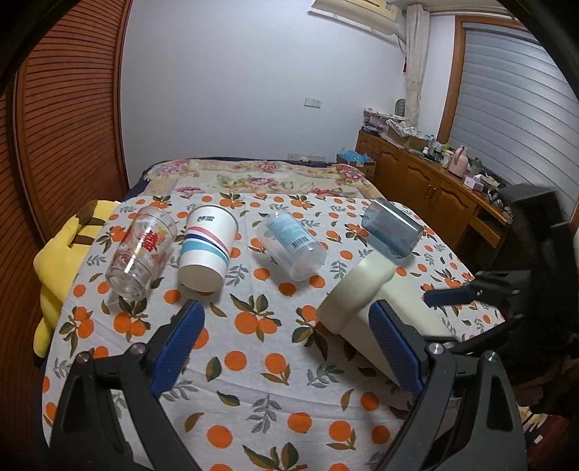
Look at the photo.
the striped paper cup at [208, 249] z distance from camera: 9 inches
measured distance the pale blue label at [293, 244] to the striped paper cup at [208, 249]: 4 inches
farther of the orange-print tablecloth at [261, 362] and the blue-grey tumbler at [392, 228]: the blue-grey tumbler
